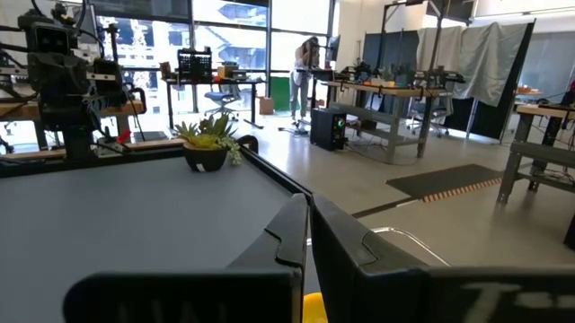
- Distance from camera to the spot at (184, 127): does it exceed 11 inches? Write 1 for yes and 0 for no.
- 1
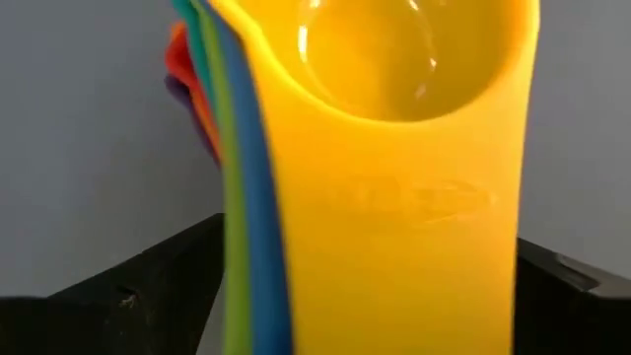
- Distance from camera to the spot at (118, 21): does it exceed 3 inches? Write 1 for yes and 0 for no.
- 1
